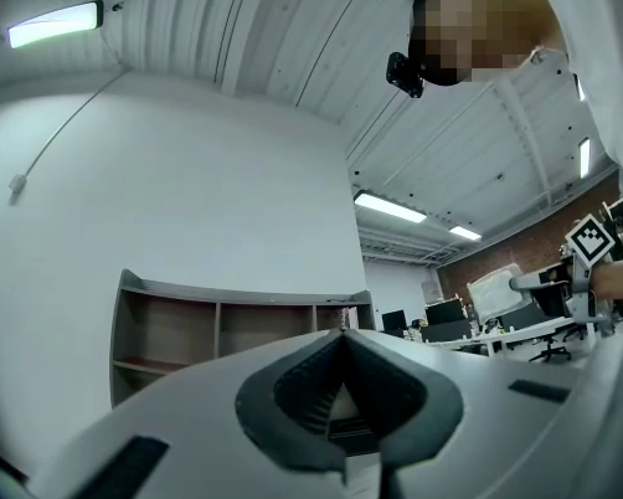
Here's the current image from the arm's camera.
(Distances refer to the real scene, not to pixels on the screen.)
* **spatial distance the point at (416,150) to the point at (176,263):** 8 ft.
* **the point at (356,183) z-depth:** 8 ft.
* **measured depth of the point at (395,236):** 12 ft.
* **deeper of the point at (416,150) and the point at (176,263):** The point at (416,150).
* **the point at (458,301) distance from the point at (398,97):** 9 ft.
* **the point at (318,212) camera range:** 3 ft.
